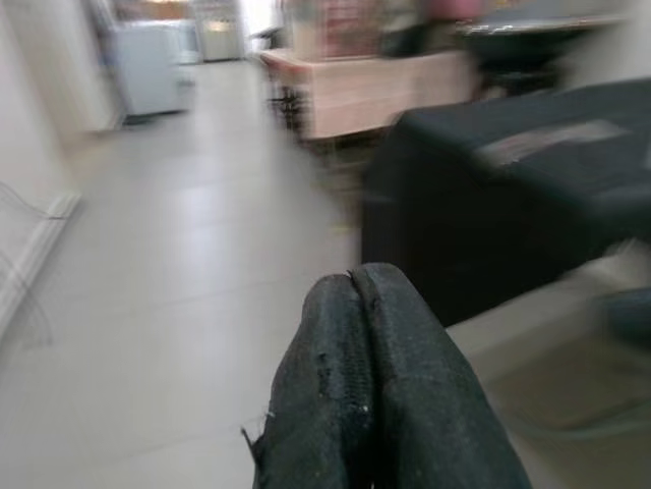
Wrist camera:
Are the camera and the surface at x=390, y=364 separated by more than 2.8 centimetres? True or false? true
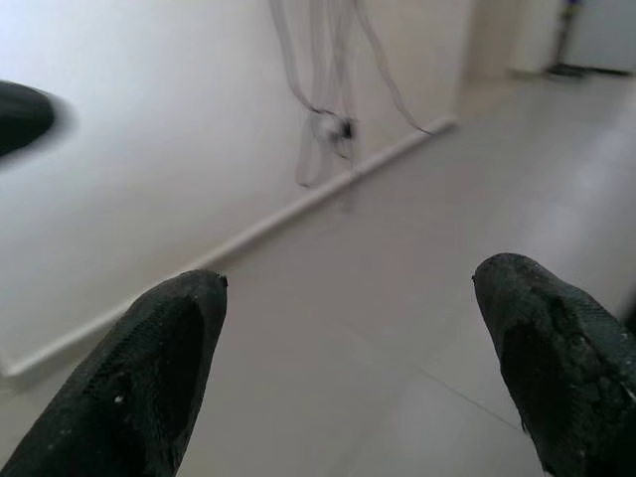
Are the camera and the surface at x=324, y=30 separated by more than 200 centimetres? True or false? false
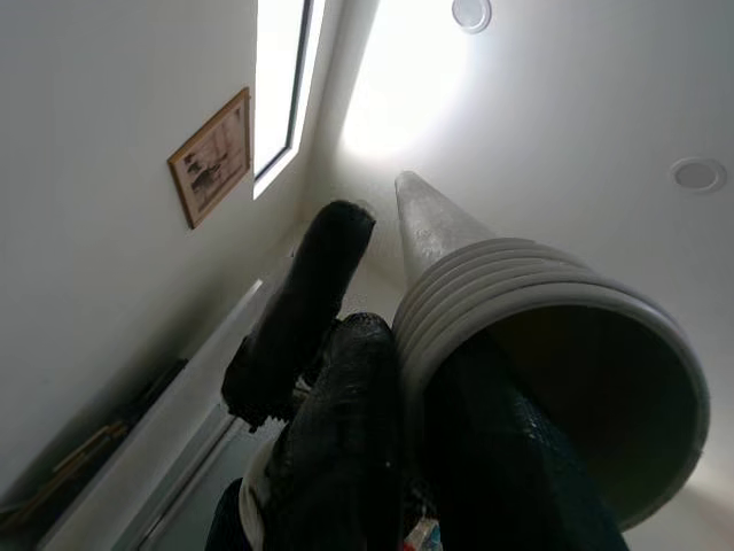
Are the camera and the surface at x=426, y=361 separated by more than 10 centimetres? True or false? false
